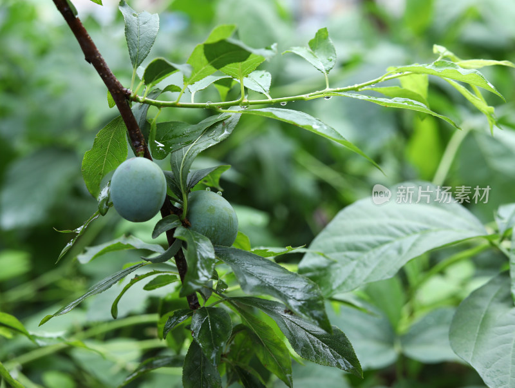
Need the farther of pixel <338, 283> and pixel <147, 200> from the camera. pixel <338, 283>
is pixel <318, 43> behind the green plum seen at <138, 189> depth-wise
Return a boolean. true
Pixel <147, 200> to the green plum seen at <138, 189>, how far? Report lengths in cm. 0.7
